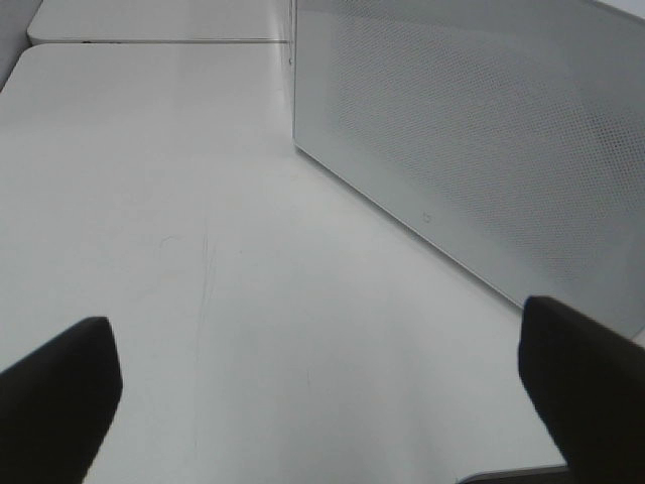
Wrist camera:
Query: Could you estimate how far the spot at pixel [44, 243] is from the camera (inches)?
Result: 17.6 inches
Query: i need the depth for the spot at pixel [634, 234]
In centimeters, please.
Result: 30.6 centimeters
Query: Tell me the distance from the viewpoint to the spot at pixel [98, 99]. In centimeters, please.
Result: 59.0 centimeters
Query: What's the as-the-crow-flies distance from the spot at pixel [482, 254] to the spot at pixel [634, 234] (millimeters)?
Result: 128 millimeters
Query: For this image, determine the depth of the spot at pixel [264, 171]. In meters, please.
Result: 0.524 meters
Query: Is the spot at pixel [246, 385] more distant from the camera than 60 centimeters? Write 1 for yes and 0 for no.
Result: 0
